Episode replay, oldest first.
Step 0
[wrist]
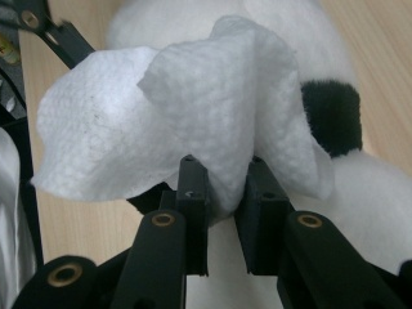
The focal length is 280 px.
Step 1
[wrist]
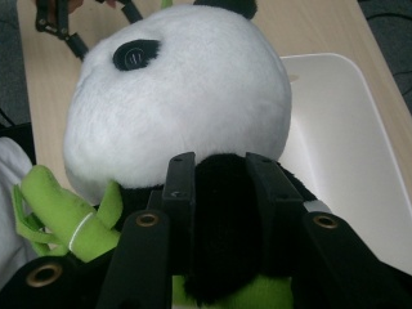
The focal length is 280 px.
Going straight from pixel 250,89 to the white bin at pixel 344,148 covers 28.4 centimetres.
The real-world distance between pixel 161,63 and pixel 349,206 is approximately 34.8 centimetres.
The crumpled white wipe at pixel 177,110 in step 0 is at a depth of 8.4 centimetres.
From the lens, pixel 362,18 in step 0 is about 25.1 centimetres away.
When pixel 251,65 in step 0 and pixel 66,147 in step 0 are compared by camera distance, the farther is pixel 66,147 in step 0.
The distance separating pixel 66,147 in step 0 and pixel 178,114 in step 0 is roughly 4.8 centimetres.
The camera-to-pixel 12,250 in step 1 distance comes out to 41.1 centimetres.
